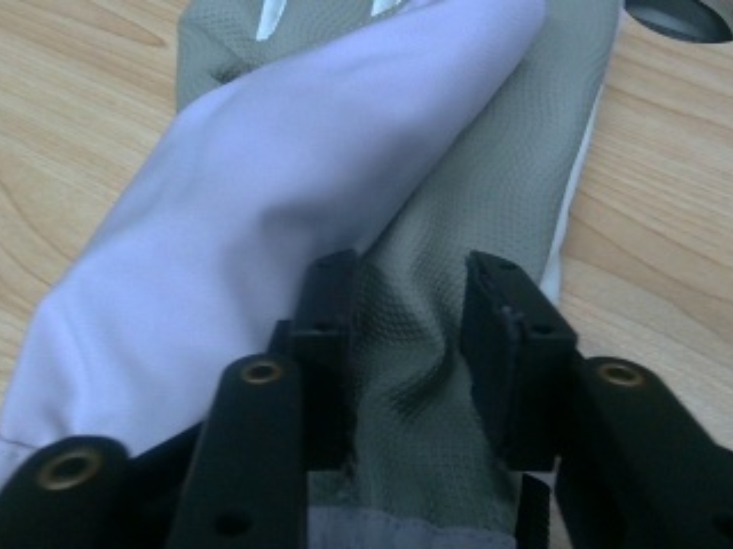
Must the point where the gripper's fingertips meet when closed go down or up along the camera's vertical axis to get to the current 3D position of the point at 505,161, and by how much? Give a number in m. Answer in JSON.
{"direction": "up", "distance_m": 0.030}

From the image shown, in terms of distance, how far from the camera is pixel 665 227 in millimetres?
131

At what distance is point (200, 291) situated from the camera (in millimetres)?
77

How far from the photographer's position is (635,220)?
0.433 feet

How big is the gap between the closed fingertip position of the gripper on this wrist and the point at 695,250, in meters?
0.080

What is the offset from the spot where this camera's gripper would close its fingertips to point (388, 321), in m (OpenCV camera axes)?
(-0.003, 0.003, -0.016)

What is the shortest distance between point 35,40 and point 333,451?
17.1 centimetres

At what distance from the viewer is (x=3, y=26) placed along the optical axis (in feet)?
0.537

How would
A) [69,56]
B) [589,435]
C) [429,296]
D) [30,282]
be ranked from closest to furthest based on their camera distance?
1. [589,435]
2. [429,296]
3. [30,282]
4. [69,56]

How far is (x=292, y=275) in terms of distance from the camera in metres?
0.083

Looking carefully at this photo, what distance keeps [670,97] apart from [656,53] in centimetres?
1.8

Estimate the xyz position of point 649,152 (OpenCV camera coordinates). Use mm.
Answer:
(80, -35, 141)

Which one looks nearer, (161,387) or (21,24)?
(161,387)

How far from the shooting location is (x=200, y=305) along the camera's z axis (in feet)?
0.253

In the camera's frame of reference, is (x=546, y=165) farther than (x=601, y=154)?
No

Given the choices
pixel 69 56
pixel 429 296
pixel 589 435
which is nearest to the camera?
pixel 589 435

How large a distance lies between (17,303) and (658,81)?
192mm

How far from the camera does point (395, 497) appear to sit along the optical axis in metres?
0.082

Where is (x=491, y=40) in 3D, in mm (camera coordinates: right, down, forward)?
(24, -45, 95)

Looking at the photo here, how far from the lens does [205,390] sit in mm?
75

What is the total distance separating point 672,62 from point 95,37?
7.30 inches

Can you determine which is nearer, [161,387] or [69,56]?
[161,387]

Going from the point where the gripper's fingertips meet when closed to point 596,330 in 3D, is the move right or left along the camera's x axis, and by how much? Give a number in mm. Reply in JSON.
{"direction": "right", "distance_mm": 48}

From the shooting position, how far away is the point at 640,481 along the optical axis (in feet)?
0.167

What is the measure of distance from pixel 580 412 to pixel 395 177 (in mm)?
50

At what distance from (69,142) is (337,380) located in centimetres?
12.4

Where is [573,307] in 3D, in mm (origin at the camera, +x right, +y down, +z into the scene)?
(51, 8, 122)
